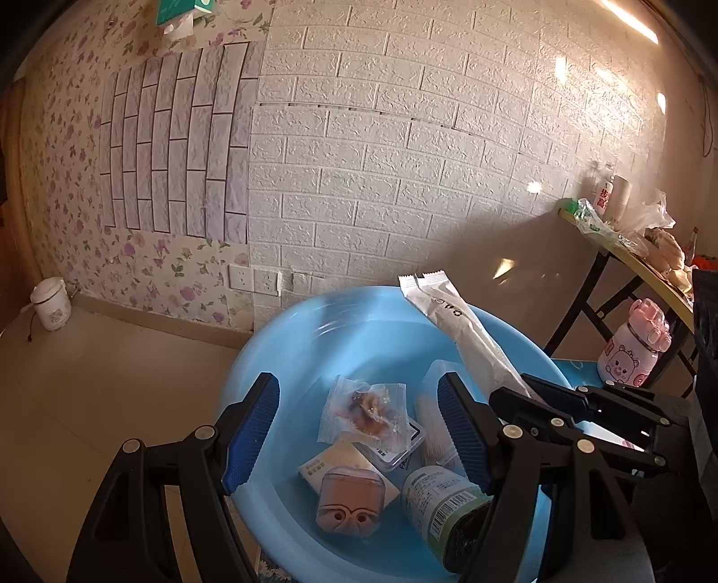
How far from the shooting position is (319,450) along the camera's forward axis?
19.8cm

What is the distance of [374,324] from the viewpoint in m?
0.253

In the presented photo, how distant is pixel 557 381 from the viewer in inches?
7.11

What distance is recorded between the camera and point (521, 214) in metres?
0.660

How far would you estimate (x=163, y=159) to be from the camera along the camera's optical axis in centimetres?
58.5

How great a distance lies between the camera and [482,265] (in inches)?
29.94

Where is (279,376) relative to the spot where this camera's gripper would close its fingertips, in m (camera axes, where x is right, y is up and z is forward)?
(-0.054, -0.016, 0.052)

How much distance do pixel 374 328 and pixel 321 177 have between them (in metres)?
0.528

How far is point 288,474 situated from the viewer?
163mm

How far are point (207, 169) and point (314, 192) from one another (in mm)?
320

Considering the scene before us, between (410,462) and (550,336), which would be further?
(550,336)

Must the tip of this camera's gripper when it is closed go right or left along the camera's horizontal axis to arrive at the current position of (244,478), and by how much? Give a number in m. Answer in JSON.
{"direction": "left", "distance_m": 0.039}

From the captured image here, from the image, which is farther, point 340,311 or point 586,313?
point 586,313

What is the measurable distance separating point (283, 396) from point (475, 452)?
14.7 cm

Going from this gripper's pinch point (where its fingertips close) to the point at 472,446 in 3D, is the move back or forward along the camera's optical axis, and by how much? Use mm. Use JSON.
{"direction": "back", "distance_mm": 51}

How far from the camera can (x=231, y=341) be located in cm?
98.2

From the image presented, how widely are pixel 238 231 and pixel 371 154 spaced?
1.400 ft

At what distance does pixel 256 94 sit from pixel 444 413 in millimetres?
754

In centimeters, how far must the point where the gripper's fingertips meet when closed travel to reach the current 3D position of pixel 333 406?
10.5

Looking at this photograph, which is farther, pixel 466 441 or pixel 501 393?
pixel 501 393

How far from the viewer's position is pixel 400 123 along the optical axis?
0.554 m

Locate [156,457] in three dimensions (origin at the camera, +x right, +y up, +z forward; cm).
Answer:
(-6.6, -5.1, 6.2)

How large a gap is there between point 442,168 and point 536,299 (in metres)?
0.563

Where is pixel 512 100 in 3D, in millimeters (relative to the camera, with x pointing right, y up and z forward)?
(394, 522, 479)

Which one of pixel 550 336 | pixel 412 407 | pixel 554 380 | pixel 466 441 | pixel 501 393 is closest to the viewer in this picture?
pixel 466 441

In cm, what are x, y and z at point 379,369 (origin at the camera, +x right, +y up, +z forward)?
(2.1, -6.4, 26.6)

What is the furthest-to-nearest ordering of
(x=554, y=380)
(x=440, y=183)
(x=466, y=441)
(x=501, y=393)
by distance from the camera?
(x=440, y=183), (x=554, y=380), (x=501, y=393), (x=466, y=441)
